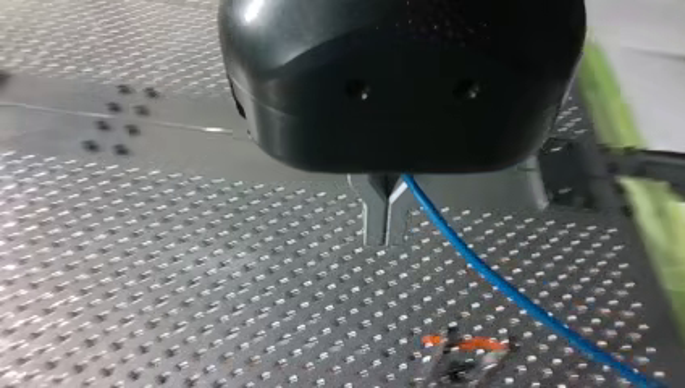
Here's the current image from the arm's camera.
Prompt: Camera-to-spot at (147, 206) range?
Response: Roughly 44.5 centimeters from the viewpoint.

Prompt: Distance, the spot at (18, 199) to the spot at (96, 241)?
Response: Around 8.7 centimeters.

Prompt: which is deeper the spot at (18, 199) or the spot at (663, 128)
Response: The spot at (663, 128), I'd say.

Prompt: From the camera, how far is the spot at (585, 354)?
Response: The spot at (585, 354) sits about 38.9 centimeters away.

Prompt: Please verify whether the lens is less than 80 centimeters from the spot at (340, 233).
Response: Yes

